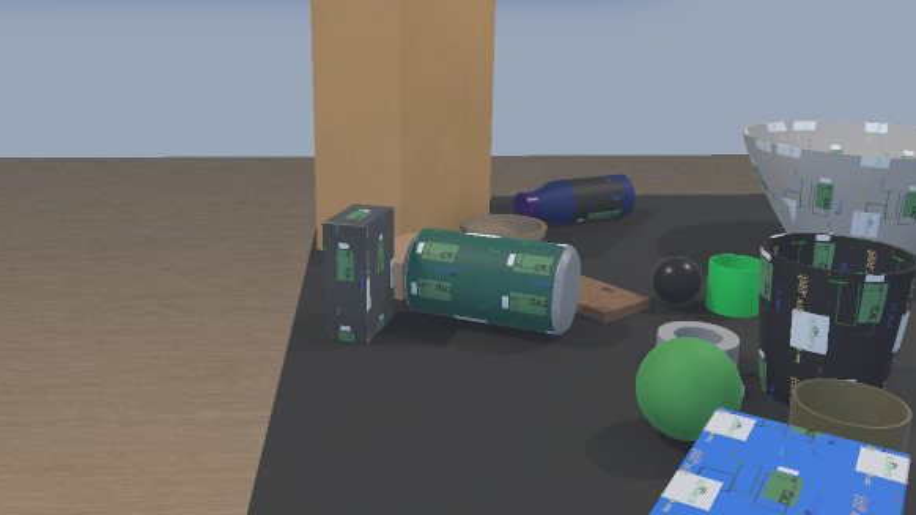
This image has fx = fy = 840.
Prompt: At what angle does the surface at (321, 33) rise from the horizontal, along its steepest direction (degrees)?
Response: 90°

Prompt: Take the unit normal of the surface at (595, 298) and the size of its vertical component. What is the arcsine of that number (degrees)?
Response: 90°

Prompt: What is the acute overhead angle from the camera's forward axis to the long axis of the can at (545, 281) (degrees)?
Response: 69°

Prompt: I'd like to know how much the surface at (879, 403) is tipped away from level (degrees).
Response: 89°

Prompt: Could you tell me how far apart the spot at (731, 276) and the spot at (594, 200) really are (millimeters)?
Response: 276 mm

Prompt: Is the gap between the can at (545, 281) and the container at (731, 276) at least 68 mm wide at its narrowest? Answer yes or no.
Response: yes

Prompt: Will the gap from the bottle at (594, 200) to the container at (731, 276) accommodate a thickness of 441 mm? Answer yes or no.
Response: no

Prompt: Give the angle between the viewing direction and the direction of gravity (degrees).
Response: 73°

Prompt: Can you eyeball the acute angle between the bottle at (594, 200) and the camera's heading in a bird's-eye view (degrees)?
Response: 62°

